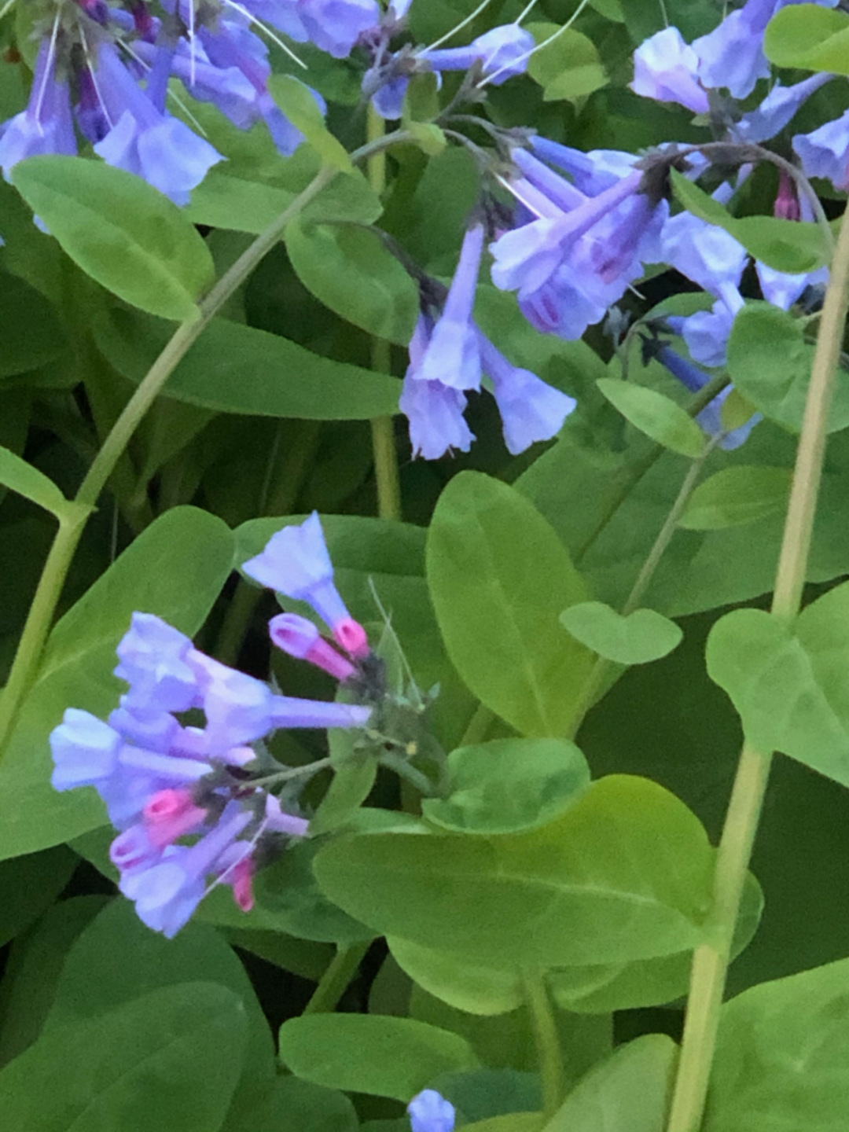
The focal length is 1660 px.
In actual size, not how it looks in the picture, is the purple-tinged flower tube at (457, 325) or the green leaf at (538, 884) bigger?
The green leaf.
How long would the drooping flower at (308, 578) be if I held it up to a ruler? A rough figure will do.
It comes to about 2cm.
Depth reading at the purple-tinged flower tube at (457, 325)? A rough figure will do.
Depth: 26cm.
